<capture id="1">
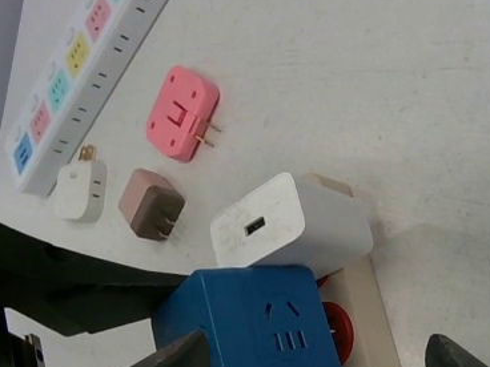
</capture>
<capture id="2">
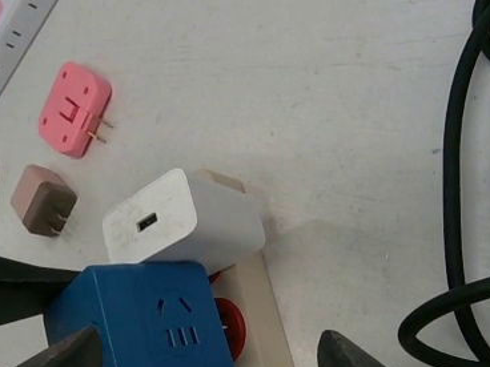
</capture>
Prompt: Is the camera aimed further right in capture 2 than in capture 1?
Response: yes

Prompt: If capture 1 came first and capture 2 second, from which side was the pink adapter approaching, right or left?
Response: right

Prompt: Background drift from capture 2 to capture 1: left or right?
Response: right

